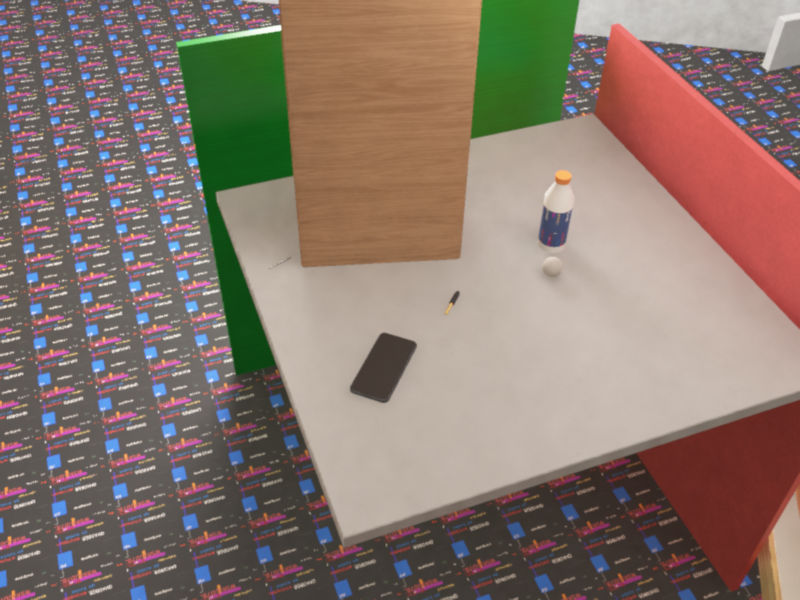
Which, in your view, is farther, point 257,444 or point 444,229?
point 257,444

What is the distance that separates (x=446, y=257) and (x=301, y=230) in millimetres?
297

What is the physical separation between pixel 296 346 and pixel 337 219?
0.257 metres

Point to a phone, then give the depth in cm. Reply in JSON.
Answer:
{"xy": [383, 367], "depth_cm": 155.4}

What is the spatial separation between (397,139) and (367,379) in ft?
1.395

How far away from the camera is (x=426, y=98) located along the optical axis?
1505 mm

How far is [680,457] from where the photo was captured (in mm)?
2180

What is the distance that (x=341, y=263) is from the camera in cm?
175.1

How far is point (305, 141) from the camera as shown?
5.062 ft

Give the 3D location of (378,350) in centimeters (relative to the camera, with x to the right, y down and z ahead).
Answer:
(-3.9, 9.0, 158.2)

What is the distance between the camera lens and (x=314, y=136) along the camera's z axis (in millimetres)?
1537

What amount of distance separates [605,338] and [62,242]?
6.722 ft

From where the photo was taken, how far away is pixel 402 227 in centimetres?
170.1

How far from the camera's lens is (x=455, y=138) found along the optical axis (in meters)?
1.569

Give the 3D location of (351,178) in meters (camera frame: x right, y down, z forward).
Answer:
(-0.088, -0.221, 1.608)

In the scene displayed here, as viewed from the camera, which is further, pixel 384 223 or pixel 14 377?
pixel 14 377

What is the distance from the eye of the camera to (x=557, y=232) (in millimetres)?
1753
